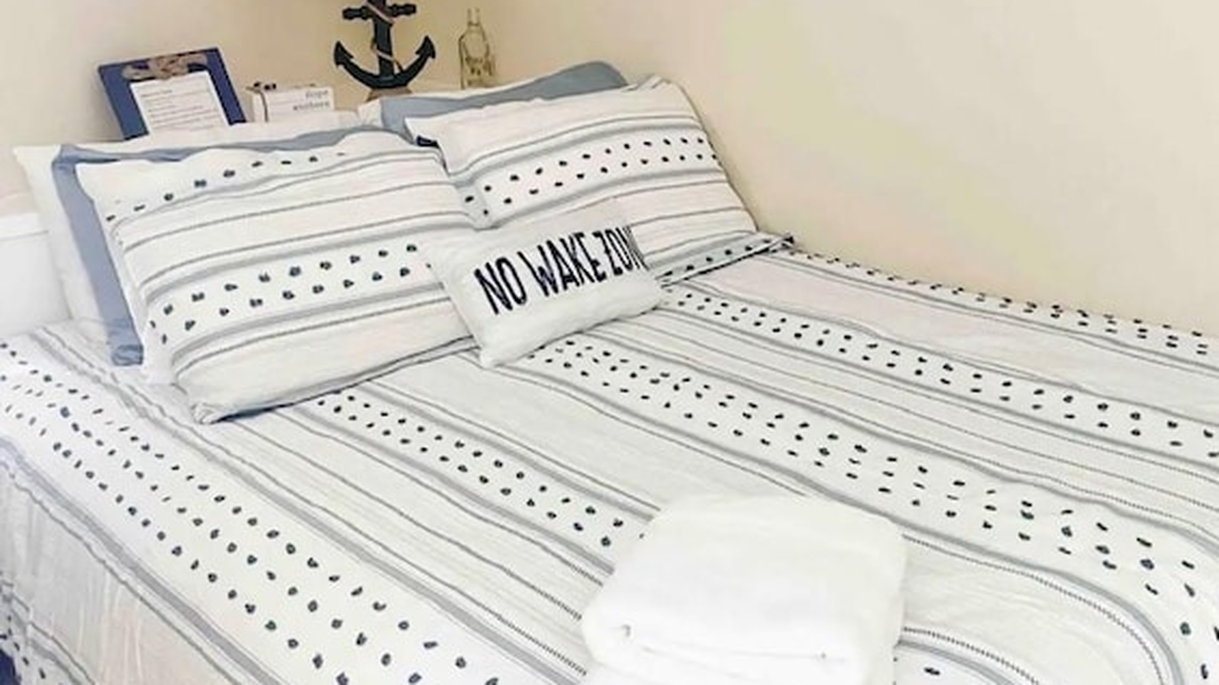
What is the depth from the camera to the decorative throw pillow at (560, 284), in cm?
223.8
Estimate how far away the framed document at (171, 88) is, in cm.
280.9
